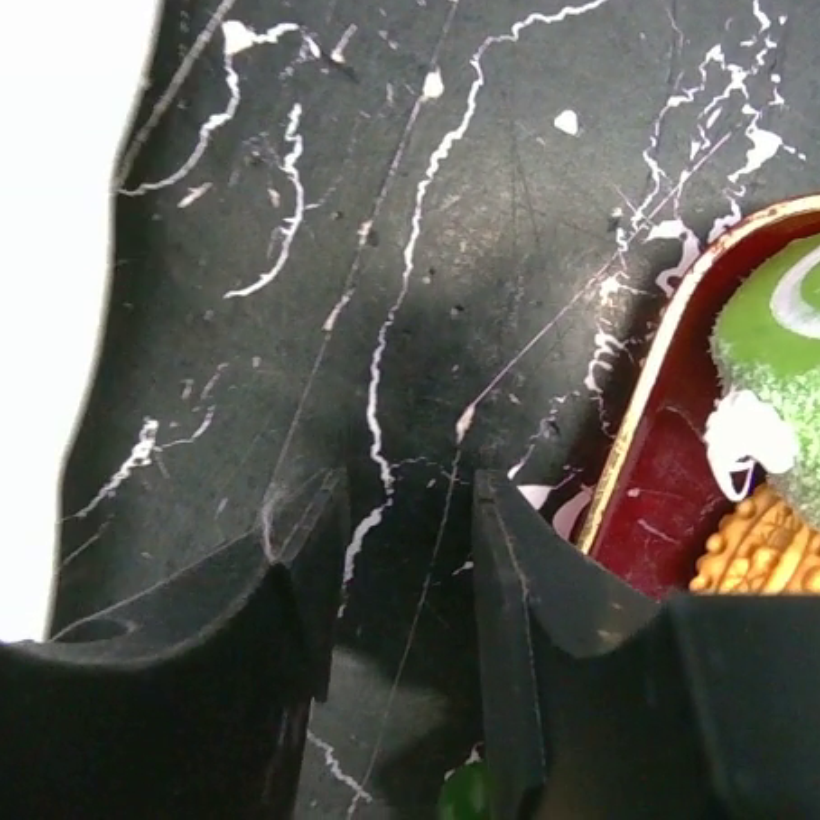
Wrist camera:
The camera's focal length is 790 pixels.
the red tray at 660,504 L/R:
right
